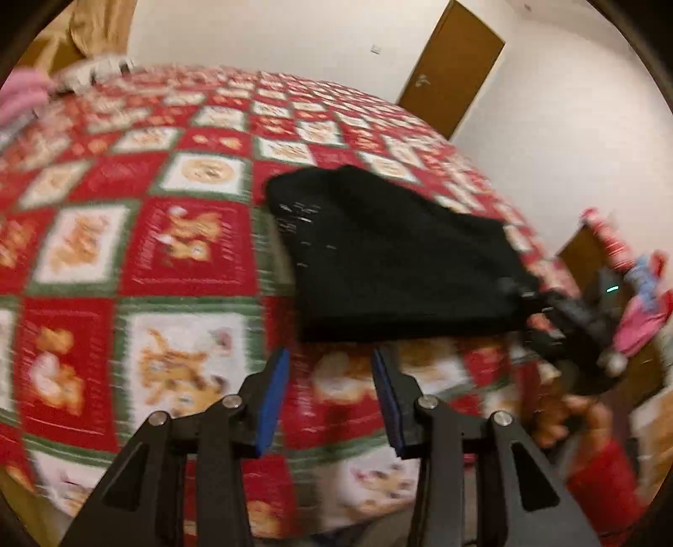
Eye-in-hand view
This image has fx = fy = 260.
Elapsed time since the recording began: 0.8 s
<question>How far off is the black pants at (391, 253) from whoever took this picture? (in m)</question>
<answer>0.175 m</answer>
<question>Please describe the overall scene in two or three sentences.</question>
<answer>A gripper with two jaws is positioned in front of a bed covered with a red, white and green bedspread, on which a dark piece of fabric lies. On the right, a person's hand in a red sleeve is near another dark mechanical device. A brown door and pale walls are visible in the background.</answer>
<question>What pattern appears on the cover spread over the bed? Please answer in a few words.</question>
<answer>Patchwork squares with cartoon animals</answer>
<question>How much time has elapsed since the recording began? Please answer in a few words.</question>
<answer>0.8 s</answer>
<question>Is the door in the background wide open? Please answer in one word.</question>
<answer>No</answer>
